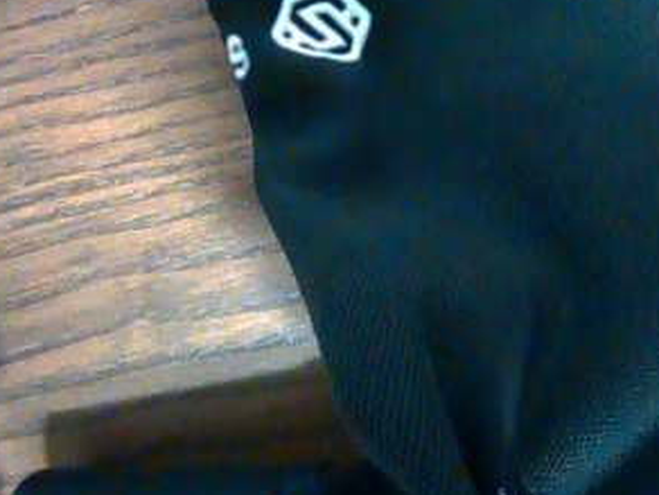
what depth is pixel (152, 360) at
Give it in inches. Answer in a sentence.
The distance between the lens and pixel (152, 360) is 7.2 inches.
How far is pixel (308, 328) located from pixel (152, 14)? Give it in inches. Answer in a sentence.
The 3D distance between pixel (308, 328) and pixel (152, 14) comes to 3.1 inches.
Along the viewing direction, how far away is pixel (269, 53)? Give it in inches. Answer in a sentence.
The image puts pixel (269, 53) at a depth of 6.3 inches.
